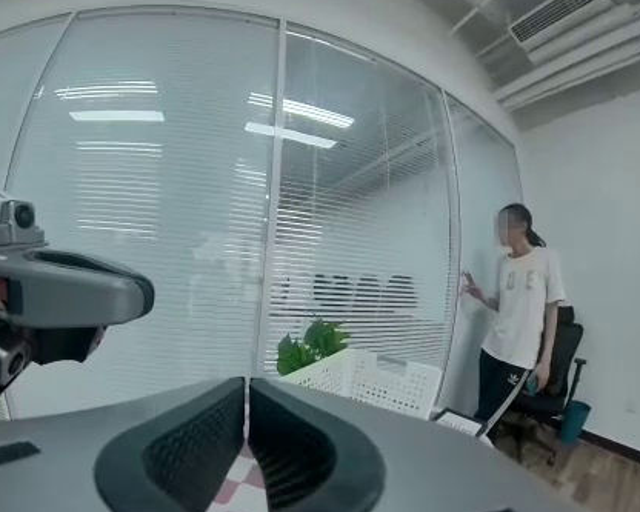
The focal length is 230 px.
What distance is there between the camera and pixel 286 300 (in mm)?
864

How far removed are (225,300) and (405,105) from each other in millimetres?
1406

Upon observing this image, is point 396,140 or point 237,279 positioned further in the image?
point 396,140

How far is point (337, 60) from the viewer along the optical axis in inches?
41.78

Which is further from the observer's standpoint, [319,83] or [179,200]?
[319,83]

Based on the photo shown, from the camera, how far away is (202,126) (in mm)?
749

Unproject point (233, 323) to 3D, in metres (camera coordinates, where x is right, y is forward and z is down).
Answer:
(-0.308, 0.778, 0.248)

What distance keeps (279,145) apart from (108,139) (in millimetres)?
670

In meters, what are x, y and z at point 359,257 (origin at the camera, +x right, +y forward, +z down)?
(0.168, 1.021, 0.006)

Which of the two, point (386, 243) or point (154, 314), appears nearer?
point (154, 314)

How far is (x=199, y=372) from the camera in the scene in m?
0.714

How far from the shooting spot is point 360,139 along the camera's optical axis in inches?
42.00

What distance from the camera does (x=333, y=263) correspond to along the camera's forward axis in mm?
961

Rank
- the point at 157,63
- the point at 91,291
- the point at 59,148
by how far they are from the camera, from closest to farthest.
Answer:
the point at 91,291, the point at 59,148, the point at 157,63

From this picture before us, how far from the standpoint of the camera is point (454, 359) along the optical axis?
4.398ft

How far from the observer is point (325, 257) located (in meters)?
0.946

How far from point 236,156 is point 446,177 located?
1.188 m

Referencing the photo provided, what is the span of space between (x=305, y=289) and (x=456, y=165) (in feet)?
4.018

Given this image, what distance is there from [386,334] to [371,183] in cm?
69.3

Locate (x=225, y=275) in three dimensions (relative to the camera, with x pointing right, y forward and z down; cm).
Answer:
(-33.2, 77.2, 7.0)

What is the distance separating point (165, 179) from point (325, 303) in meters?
0.777

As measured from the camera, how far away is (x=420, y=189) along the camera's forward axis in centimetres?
122.4

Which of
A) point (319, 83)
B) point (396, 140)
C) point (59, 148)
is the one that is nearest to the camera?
point (59, 148)
